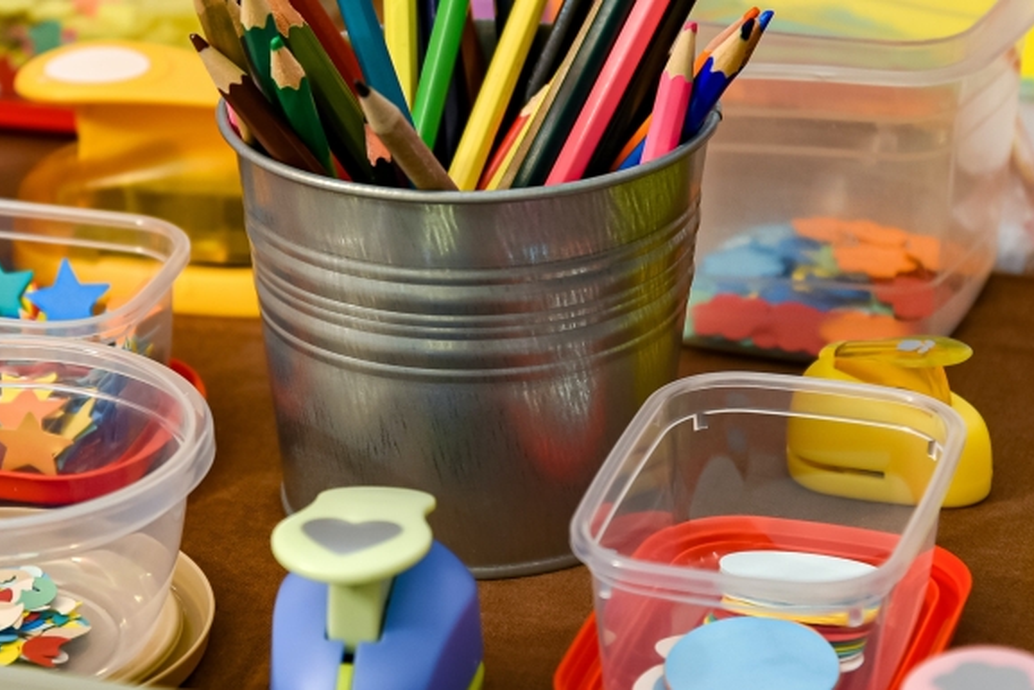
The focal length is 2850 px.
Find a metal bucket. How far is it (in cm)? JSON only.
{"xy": [470, 337], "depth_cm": 71.8}
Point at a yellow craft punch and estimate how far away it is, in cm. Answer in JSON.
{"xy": [147, 158], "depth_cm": 93.2}
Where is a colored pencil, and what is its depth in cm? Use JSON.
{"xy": [255, 110], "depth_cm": 70.2}
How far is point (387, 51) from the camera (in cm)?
74.5
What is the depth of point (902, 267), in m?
0.849
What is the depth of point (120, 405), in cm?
76.0
